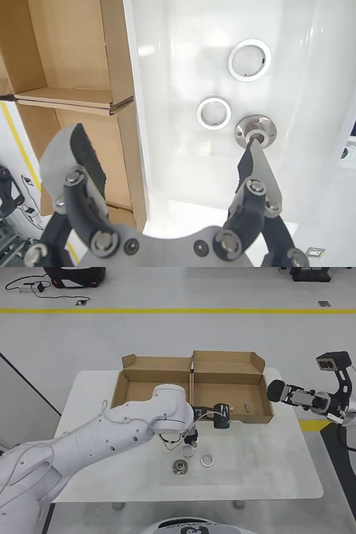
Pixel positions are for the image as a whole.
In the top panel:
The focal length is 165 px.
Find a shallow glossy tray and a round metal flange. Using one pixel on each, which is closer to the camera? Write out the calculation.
Shallow glossy tray: at (295, 0), depth ≈ 16.9 cm
Round metal flange: at (255, 131), depth ≈ 22.1 cm
Compare the depths: 16.9 < 22.1
Closer to the camera: shallow glossy tray
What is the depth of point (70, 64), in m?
0.294
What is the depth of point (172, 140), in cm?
29.6
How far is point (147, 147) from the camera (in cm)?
31.8
